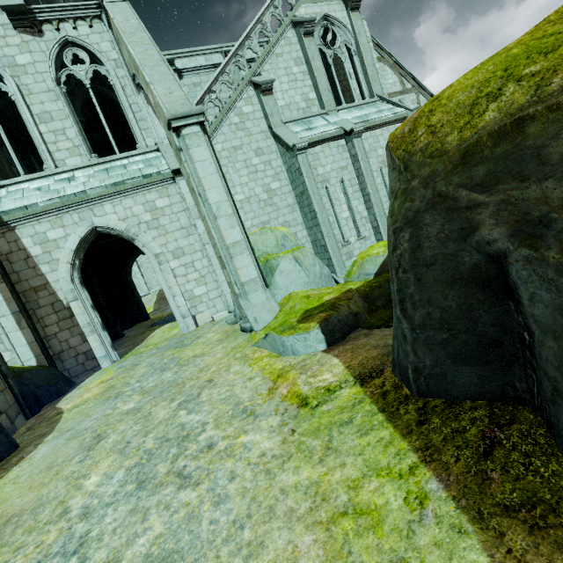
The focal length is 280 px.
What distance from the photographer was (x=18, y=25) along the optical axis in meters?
9.65

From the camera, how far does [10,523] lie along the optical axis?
346cm

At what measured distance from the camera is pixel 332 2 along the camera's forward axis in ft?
47.0

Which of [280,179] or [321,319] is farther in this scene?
[280,179]

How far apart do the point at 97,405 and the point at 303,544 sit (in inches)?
250

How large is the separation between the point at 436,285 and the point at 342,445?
181cm

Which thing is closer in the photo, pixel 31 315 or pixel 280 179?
pixel 31 315

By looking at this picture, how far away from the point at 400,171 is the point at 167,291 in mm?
9814

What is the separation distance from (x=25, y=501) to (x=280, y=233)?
8218 mm

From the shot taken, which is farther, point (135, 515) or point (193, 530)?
point (135, 515)

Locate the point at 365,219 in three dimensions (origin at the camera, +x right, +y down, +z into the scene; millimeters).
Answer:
(4262, -3146, 14281)

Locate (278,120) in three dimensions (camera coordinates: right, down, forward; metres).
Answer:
(-0.14, -7.55, 13.24)

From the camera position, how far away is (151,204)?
10.6 meters

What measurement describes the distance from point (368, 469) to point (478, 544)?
33.6 inches

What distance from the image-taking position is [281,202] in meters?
13.8

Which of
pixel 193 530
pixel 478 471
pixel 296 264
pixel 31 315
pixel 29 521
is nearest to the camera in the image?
pixel 478 471

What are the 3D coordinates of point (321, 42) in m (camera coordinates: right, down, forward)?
(2.04, -12.19, 14.37)

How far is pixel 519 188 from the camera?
2.05 m

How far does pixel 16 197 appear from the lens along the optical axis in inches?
368

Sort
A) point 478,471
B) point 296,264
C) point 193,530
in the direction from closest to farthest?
point 478,471
point 193,530
point 296,264

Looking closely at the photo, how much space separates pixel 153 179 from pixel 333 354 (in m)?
9.47

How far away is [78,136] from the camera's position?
10328 mm

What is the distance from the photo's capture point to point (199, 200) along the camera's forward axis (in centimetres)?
732
